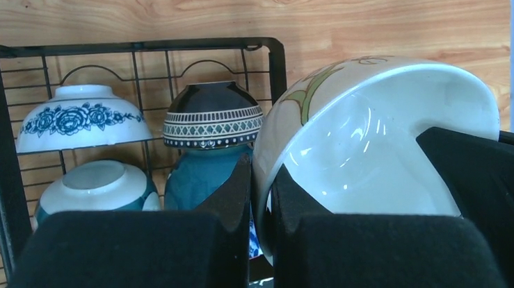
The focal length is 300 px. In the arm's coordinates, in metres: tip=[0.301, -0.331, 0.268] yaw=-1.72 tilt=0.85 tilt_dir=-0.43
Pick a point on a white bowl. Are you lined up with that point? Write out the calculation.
White bowl: pixel (85, 118)
Going straight down, the gripper lands at: (220, 134)
Error right in the picture: about -0.113 m
Error up in the picture: about 0.015 m
Picture right, in the arm's axes = (cos(yaw), sin(yaw)) = (cos(-1.72), sin(-1.72)) = (-0.149, -0.989)
Picture up, in the arm's axes = (-sin(yaw), cos(yaw)) = (0.989, -0.149)
Move = error right * picture right + error up * picture up = -0.113 * (-0.149, -0.989) + 0.015 * (0.989, -0.149) = (0.032, 0.110) m
New position = tip + move = (0.301, -0.331) + (0.032, 0.110) = (0.333, -0.221) m
Length of the move = sqrt(0.032^2 + 0.110^2) = 0.115 m
Lined up (within 0.02 m)? 0.115 >= 0.02, so no
